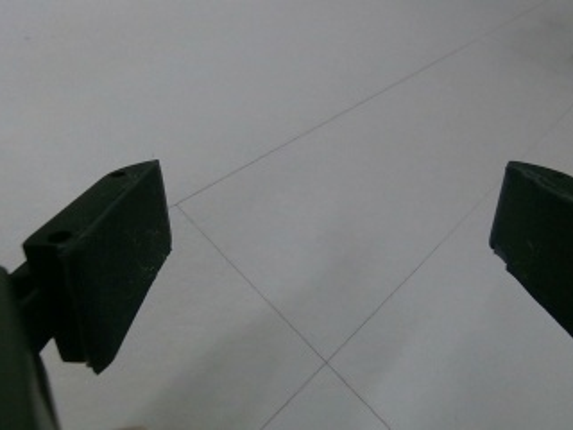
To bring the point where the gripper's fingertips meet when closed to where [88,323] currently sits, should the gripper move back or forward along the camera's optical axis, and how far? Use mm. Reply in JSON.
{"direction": "back", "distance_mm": 37}

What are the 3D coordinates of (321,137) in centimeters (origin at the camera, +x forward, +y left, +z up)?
(21.4, -1.9, 4.3)

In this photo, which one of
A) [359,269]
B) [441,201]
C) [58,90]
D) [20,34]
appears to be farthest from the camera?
[20,34]

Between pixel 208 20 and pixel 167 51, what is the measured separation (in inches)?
1.96

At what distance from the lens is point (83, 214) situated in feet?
0.245

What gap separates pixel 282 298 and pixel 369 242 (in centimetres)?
4.8

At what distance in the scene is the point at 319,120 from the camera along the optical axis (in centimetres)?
22.3

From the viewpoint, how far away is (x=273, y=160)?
199 millimetres

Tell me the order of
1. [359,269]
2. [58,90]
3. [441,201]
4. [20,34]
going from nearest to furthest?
[359,269], [441,201], [58,90], [20,34]

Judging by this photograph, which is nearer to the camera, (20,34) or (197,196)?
(197,196)

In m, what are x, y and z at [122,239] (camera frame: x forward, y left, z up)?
(0.080, 0.033, -0.005)

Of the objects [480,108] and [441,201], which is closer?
[441,201]

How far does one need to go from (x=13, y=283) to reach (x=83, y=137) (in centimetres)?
14.8

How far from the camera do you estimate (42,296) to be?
0.067 meters

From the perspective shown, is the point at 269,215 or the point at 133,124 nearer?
the point at 269,215

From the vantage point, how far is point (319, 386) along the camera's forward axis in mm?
133

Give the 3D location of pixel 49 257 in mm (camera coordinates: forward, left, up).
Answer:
(65, 39, -7)

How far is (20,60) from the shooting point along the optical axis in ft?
0.746

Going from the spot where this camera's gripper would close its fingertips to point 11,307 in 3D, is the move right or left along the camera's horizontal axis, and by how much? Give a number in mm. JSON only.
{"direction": "left", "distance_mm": 51}

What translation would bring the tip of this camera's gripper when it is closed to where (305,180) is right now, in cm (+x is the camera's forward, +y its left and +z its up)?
(8.5, 0.1, 1.3)

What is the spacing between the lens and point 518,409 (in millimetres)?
134

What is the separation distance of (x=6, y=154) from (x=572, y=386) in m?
0.257

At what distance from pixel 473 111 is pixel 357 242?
0.144 m

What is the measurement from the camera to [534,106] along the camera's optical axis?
0.263 m

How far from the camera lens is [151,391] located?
0.417ft

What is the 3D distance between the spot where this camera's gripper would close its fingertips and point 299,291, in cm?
5.9

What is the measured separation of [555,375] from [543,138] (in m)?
0.160
